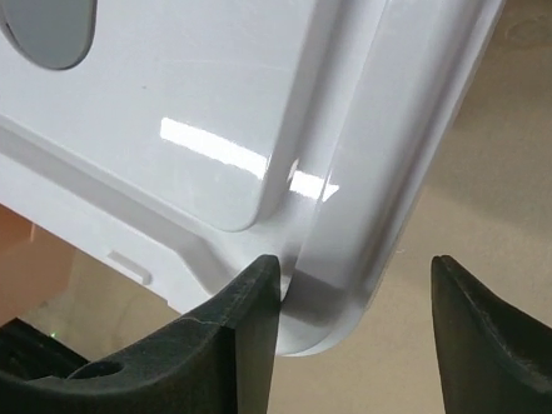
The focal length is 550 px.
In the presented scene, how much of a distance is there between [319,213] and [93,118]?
0.07 metres

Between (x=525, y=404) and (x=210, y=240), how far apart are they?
111mm

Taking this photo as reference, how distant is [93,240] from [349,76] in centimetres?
9.9

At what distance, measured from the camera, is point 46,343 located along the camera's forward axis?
0.52 meters

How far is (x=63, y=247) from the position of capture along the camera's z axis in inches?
16.96

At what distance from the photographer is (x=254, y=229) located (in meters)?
0.15

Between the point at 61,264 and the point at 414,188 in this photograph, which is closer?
the point at 414,188

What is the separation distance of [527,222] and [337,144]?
0.584 feet

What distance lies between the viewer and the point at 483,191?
10.40 inches

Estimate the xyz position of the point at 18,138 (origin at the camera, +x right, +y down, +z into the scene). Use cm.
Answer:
(-7.8, -2.1, 18.1)

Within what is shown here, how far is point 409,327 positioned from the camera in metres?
0.32

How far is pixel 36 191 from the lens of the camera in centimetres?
18.0

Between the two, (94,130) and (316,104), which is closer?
(316,104)

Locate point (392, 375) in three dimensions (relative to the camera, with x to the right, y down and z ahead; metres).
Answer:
(0.074, 0.107, 0.338)

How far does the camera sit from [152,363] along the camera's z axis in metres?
0.08

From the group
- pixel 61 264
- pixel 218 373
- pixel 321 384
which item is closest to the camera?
pixel 218 373

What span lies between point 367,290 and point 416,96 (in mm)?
52

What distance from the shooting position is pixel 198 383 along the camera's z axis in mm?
75

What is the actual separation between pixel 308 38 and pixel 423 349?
0.25 m

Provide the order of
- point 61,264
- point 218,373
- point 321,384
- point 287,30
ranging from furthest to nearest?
point 61,264, point 321,384, point 287,30, point 218,373

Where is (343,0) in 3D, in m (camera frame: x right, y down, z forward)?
(0.014, -0.044, 0.114)

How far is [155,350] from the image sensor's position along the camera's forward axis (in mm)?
86

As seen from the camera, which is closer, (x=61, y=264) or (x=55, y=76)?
(x=55, y=76)
